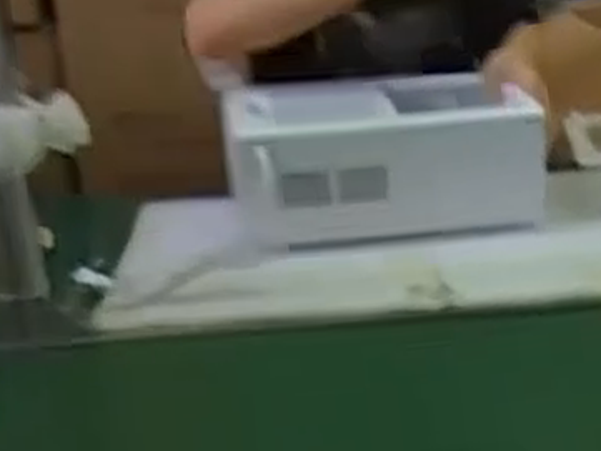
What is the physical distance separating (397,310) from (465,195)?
0.753 ft

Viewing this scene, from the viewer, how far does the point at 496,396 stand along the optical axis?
140.3cm

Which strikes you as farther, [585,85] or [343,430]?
[585,85]

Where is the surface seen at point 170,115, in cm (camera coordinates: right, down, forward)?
(-23.6, -20.0, 235.2)

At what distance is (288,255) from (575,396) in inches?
14.11

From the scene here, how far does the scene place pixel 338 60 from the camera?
1.735 m

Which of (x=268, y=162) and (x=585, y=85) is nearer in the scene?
(x=268, y=162)

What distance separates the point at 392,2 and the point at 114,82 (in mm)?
768

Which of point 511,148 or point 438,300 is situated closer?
point 438,300

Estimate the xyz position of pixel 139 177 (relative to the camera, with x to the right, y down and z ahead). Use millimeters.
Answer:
(-297, -88, 2379)

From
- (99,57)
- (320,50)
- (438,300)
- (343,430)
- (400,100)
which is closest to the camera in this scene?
(438,300)

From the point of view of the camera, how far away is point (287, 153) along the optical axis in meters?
1.404

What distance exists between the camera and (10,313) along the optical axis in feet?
4.098

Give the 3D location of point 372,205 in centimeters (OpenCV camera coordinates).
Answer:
(8.1, -2.3, 142.8)

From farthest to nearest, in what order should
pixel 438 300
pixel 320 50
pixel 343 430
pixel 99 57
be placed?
pixel 99 57, pixel 320 50, pixel 343 430, pixel 438 300

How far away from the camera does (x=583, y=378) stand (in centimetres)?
137.7

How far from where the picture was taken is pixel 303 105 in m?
1.478

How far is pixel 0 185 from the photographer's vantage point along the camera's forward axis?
1.208m

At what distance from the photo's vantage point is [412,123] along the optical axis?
141.0cm

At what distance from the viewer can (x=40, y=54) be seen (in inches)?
89.28

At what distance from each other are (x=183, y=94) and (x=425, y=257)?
1038mm

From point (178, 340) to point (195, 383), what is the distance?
0.049 meters

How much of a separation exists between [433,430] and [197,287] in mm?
309
